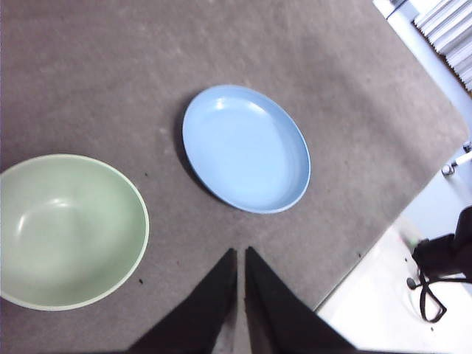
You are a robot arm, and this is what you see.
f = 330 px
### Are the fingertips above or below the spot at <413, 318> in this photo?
above

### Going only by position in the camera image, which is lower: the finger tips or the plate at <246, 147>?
the finger tips

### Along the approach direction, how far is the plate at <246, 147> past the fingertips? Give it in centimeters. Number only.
37

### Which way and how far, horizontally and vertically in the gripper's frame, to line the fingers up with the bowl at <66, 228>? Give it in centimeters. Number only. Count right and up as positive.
(-18, -10)

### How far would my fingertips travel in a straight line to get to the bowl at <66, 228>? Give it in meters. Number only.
0.28

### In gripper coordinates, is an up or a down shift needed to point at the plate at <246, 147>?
down

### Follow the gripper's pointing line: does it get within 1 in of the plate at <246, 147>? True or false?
false

